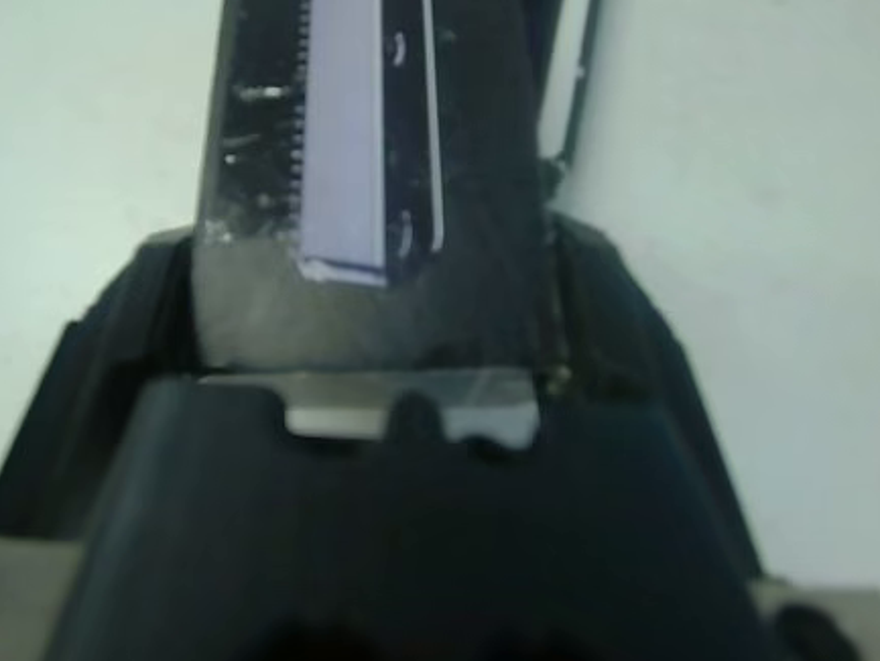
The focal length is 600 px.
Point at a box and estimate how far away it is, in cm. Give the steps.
Location: (372, 230)
Opposite edges: (213, 110), (534, 108)
Apparent size = sqrt((534 - 213)^2 + (110 - 108)^2) = 321 px
Physical size: about 5.3 cm
Depth = focal length * physical size / apparent size = 600 * 5.3 / 321 = 9.9 cm
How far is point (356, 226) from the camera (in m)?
0.09
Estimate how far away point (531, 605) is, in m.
0.04
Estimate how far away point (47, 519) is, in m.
0.06
